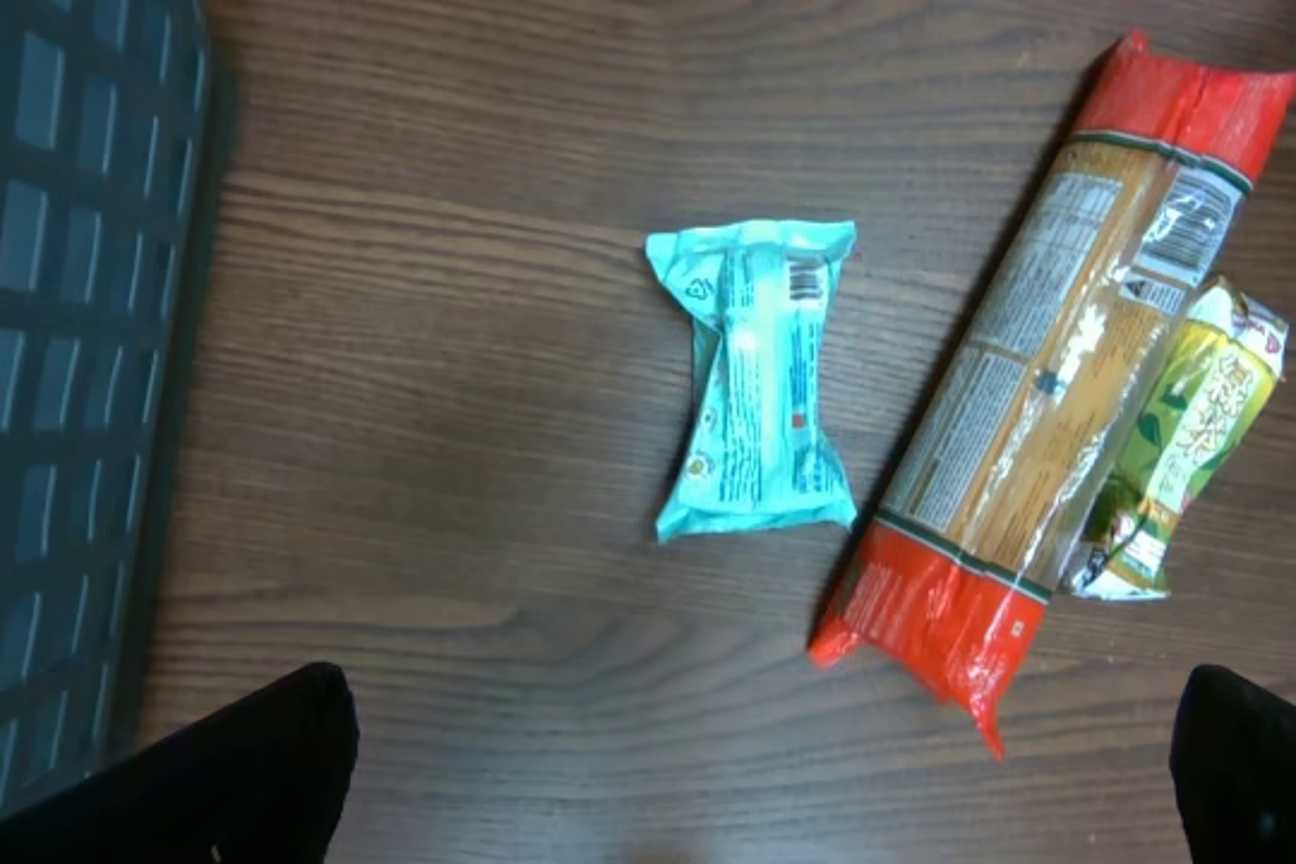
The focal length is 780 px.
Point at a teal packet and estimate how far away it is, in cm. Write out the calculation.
Location: (752, 272)
Edges: (750, 221), (761, 528)
Span in pixels = √((761 − 750)² + (528 − 221)²) = 307 px
Real span ≈ 12.4 cm
Depth = focal length × real span ÷ span in pixels = 780 × 12.4 ÷ 307 = 31.5 cm
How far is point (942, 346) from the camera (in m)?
0.345
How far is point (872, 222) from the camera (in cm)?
34.0
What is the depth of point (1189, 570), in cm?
36.2
